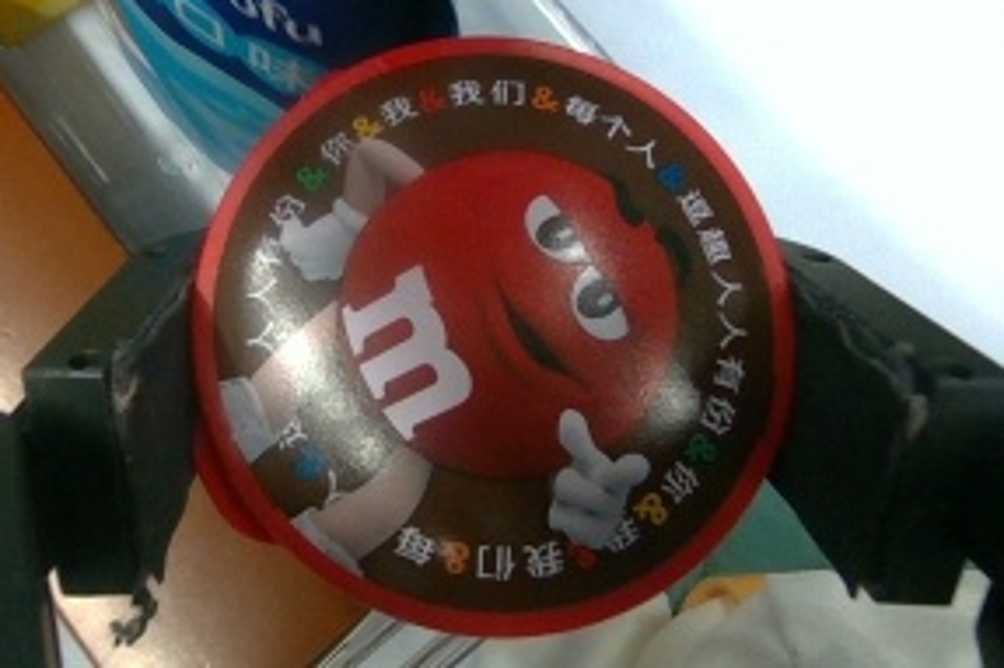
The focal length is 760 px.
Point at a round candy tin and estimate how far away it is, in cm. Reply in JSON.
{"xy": [495, 309], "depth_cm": 8.4}
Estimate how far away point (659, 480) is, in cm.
8.2
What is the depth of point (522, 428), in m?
0.083
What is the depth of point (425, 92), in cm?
8.4
